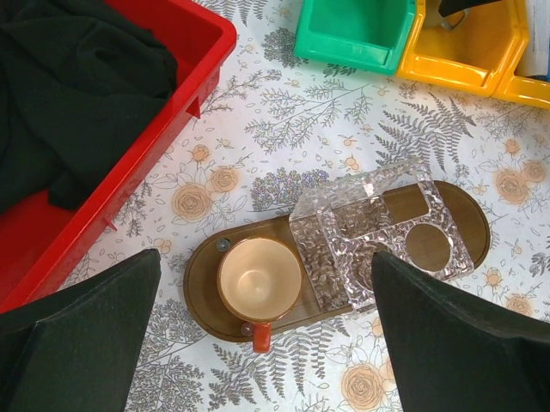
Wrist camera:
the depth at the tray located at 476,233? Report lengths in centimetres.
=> 37.2
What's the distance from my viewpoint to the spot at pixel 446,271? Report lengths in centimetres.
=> 26.7
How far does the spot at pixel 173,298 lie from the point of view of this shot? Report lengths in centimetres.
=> 33.5
